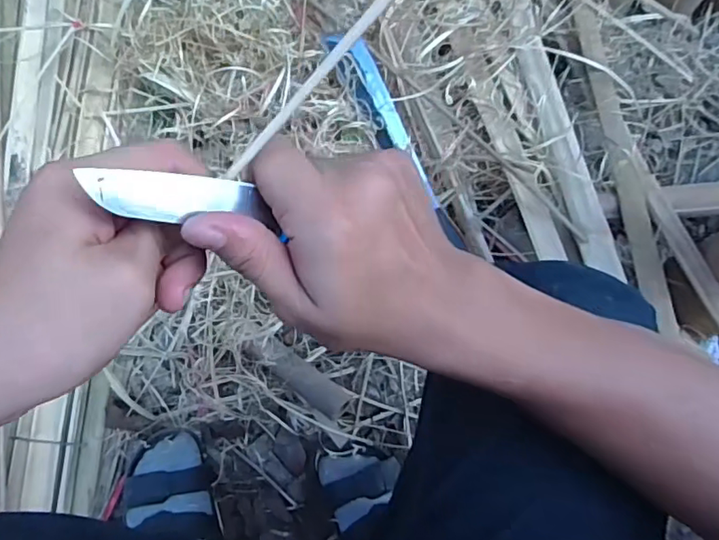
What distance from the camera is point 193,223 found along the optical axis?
0.621 ft

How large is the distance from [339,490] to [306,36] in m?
0.58

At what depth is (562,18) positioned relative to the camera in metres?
0.78

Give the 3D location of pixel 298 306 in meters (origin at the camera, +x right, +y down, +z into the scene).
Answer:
(-0.026, 0.015, 0.216)

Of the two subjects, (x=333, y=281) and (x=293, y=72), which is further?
(x=293, y=72)

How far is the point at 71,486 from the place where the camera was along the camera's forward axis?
22.94 inches

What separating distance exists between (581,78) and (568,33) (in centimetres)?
7.3

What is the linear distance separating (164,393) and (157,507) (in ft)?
0.44

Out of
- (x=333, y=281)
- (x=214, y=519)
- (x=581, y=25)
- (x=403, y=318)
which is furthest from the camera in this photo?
(x=581, y=25)

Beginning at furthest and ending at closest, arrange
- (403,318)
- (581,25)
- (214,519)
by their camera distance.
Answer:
(581,25), (214,519), (403,318)

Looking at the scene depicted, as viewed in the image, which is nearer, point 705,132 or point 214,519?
point 214,519

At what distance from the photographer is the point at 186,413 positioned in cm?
63.3

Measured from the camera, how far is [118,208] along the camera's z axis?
17.3 cm

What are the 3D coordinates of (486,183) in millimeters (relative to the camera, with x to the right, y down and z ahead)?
(156, -111, 754)

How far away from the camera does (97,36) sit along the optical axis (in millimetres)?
709

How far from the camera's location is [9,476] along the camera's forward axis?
55.1cm

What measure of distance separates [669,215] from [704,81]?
294 millimetres

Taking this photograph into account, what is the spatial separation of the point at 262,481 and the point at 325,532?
0.10 metres

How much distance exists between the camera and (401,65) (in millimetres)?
741

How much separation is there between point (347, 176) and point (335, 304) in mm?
51

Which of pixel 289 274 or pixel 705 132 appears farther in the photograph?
pixel 705 132

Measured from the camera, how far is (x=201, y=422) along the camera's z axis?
63.0 centimetres

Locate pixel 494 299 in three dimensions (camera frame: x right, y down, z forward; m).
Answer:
(0.057, 0.014, 0.259)
